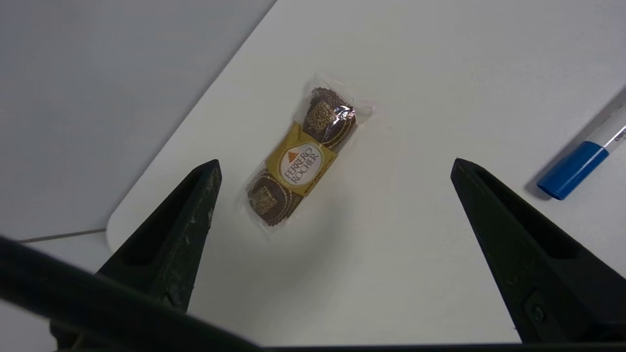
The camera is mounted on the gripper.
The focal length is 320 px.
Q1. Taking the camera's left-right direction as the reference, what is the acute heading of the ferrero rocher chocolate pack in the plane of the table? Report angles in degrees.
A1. 52

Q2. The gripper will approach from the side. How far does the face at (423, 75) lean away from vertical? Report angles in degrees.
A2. 90

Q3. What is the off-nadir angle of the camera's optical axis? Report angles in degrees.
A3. 18

